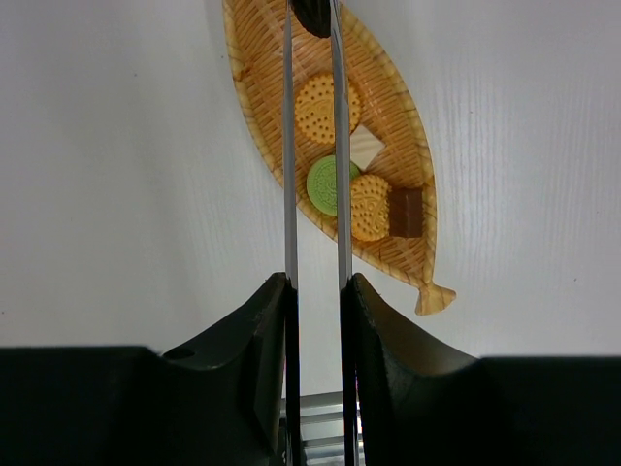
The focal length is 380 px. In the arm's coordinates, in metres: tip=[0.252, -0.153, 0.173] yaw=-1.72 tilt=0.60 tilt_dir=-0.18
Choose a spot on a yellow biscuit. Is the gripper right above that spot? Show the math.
Yellow biscuit: pixel (370, 188)
Where the gripper would land: (316, 211)
Error right in the picture ≈ 0.039 m
Error up in the picture ≈ 0.015 m
Picture right, in the arm's axes = (cos(yaw), sin(yaw)) = (cos(-1.72), sin(-1.72)) = (-0.149, -0.989)
Picture up, in the arm's axes = (-sin(yaw), cos(yaw)) = (0.989, -0.149)
Move = error right × picture right + error up × picture up = 0.039 × (-0.149, -0.989) + 0.015 × (0.989, -0.149) = (0.009, -0.041) m
Target = tip + move = (0.252, -0.153) + (0.009, -0.041) = (0.261, -0.194) m
Distance to move = √(0.009² + (-0.041)²) = 0.042 m
Lined up (within 0.02 m)? 0.042 ≥ 0.02, so no
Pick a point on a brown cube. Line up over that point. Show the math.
Brown cube: pixel (404, 201)
Where the gripper would land: (316, 211)
Error right in the picture ≈ 0.063 m
Error up in the picture ≈ 0.006 m
Picture right, in the arm's axes = (cos(yaw), sin(yaw)) = (cos(-1.72), sin(-1.72)) = (-0.149, -0.989)
Picture up, in the arm's axes = (-sin(yaw), cos(yaw)) = (0.989, -0.149)
Move = error right × picture right + error up × picture up = 0.063 × (-0.149, -0.989) + 0.006 × (0.989, -0.149) = (-0.003, -0.063) m
Target = tip + move = (0.252, -0.153) + (-0.003, -0.063) = (0.249, -0.216) m
Distance to move = √((-0.003)² + (-0.063)²) = 0.063 m
Lined up before moving (within 0.02 m)? 0.063 ≥ 0.02, so no
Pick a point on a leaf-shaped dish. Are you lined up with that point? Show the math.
Leaf-shaped dish: pixel (253, 21)
Where the gripper would land: (316, 211)
Error right in the picture ≈ -0.039 m
Error up in the picture ≈ 0.124 m
Picture right, in the arm's axes = (cos(yaw), sin(yaw)) = (cos(-1.72), sin(-1.72)) = (-0.149, -0.989)
Picture up, in the arm's axes = (-sin(yaw), cos(yaw)) = (0.989, -0.149)
Move = error right × picture right + error up × picture up = -0.039 × (-0.149, -0.989) + 0.124 × (0.989, -0.149) = (0.128, 0.020) m
Target = tip + move = (0.252, -0.153) + (0.128, 0.020) = (0.380, -0.133) m
Distance to move = √(0.128² + 0.020²) = 0.130 m
Lined up (within 0.02 m)? 0.130 ≥ 0.02, so no
